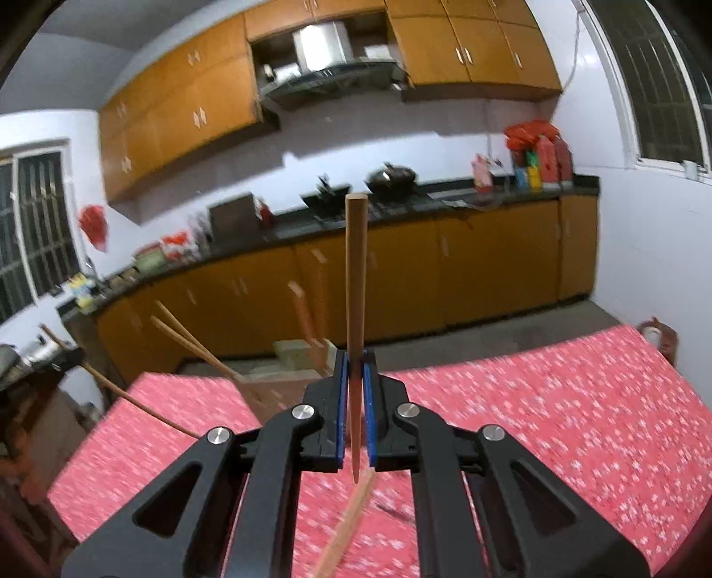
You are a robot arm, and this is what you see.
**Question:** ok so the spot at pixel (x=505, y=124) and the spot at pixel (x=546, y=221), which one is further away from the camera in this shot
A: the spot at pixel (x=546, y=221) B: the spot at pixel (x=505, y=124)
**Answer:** B

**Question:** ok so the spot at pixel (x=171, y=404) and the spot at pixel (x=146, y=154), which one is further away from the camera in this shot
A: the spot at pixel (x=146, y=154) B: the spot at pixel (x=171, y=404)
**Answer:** A

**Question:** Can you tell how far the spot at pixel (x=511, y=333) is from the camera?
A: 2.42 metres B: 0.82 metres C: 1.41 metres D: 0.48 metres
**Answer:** C

